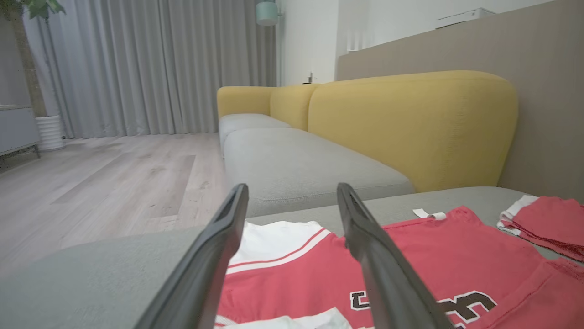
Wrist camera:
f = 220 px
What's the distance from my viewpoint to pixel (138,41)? 113.5 inches
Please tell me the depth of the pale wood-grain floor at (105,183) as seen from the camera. 59.5 inches
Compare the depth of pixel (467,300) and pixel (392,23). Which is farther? pixel (392,23)
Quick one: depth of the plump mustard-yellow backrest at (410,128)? 30.6 inches
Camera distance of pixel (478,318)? 8.1 inches
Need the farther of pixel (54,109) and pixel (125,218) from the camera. pixel (54,109)
